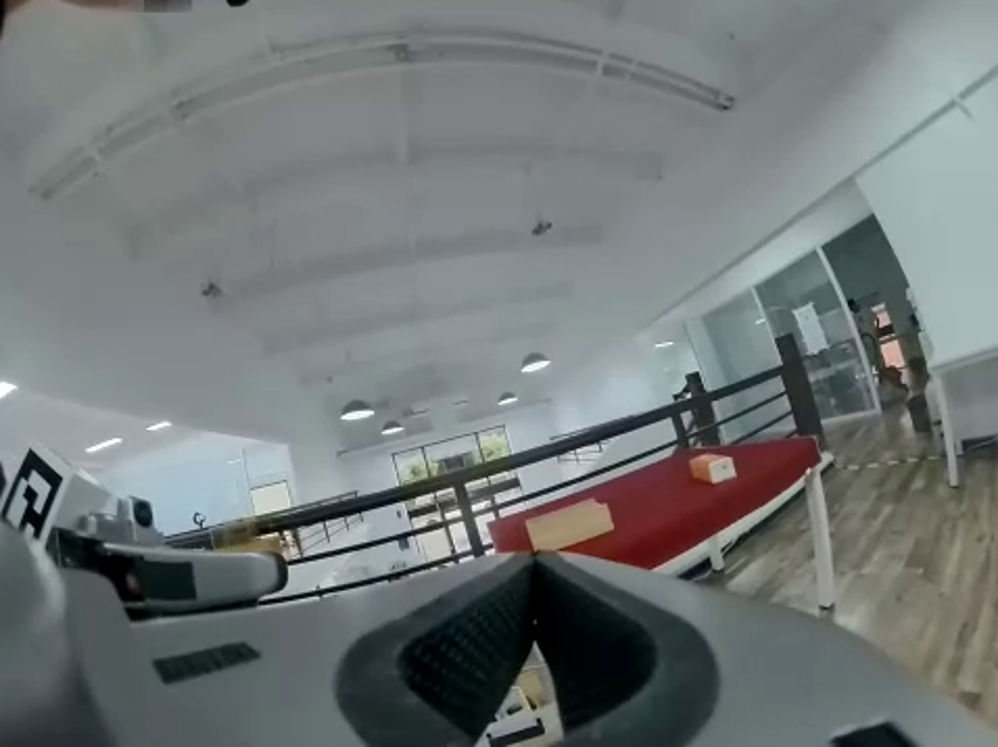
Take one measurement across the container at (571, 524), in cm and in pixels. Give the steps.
True size ≈ 23.9 cm
Edges: (528, 539), (607, 513)
Apparent size = √((607 − 528)² + (539 − 513)²) = 83 px
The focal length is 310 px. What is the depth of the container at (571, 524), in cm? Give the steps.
Depth = focal length × true size ÷ apparent size = 310 × 23.9 ÷ 83 = 89.3 cm
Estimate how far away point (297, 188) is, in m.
2.177
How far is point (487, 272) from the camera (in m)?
4.510
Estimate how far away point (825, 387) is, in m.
3.513
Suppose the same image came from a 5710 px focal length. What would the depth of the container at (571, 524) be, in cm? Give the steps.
Depth = focal length × true size ÷ apparent size = 5710 × 23.9 ÷ 83 = 1644.2 cm
